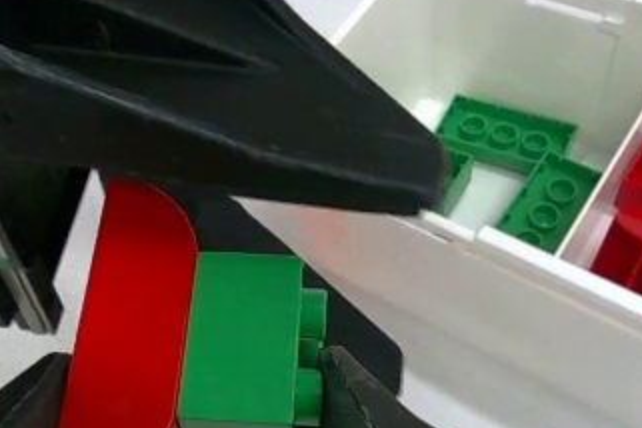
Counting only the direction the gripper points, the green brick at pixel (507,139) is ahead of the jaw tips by 22.3 cm.
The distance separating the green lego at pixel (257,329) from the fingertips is 2.1 cm.
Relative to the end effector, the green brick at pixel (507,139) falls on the right.
